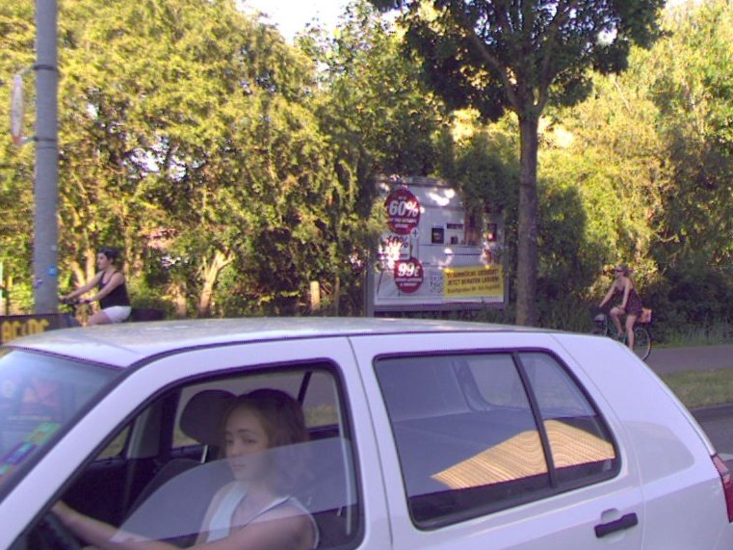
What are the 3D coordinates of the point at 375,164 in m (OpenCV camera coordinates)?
(0.23, -2.39, 21.62)

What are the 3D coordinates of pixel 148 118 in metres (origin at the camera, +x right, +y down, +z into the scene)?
(-3.35, -2.34, 15.36)

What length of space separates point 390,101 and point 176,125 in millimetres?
6494

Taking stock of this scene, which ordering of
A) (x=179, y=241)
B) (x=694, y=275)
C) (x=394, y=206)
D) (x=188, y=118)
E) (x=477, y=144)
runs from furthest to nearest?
(x=694, y=275) → (x=477, y=144) → (x=394, y=206) → (x=179, y=241) → (x=188, y=118)

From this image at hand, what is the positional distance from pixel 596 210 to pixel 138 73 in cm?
1122

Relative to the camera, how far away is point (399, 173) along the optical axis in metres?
20.6

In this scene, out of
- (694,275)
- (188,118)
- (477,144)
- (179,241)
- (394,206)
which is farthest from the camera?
(694,275)

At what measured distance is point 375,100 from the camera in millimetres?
19256

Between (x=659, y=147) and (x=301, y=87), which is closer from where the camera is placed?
(x=301, y=87)

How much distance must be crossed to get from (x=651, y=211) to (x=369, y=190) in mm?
8583

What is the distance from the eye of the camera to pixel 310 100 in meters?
17.5

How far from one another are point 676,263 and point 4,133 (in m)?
18.5

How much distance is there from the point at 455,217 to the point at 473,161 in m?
1.27

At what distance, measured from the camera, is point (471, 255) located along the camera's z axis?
21669 mm

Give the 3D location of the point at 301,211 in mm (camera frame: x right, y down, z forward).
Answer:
(-1208, -1160, 18460)

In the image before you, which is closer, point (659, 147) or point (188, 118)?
point (188, 118)

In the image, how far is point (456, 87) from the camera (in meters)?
12.7

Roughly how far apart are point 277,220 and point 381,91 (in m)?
3.29

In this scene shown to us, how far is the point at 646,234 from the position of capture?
74.4 feet

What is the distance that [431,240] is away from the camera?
2108 cm

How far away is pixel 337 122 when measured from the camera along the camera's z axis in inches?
710

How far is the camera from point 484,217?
21059mm

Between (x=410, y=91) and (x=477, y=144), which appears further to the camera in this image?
(x=477, y=144)
